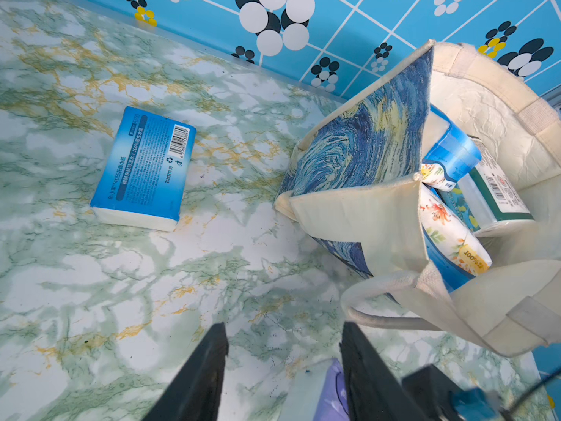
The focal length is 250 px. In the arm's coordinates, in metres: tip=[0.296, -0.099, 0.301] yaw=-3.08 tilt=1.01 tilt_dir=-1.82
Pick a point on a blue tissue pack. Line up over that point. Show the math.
Blue tissue pack: pixel (139, 192)
Where the gripper would land: (181, 331)
Error right in the image ~ -0.078 m
Error up in the image ~ 0.139 m
Image right, in the arm's axes = (cos(yaw), sin(yaw)) = (cos(-3.08), sin(-3.08)) = (-0.998, -0.062)
Image up, in the arm's axes = (-sin(yaw), cos(yaw)) = (0.062, -0.998)
Move = error right * image right + error up * image up = -0.078 * (-0.998, -0.062) + 0.139 * (0.062, -0.998) = (0.086, -0.134) m
Goal = tip + move = (0.296, -0.099) + (0.086, -0.134) = (0.382, -0.233) m
Distance to move = sqrt(0.086**2 + (-0.134)**2) = 0.159 m
Lined up before the move (within 0.02 m)? 0.159 >= 0.02, so no
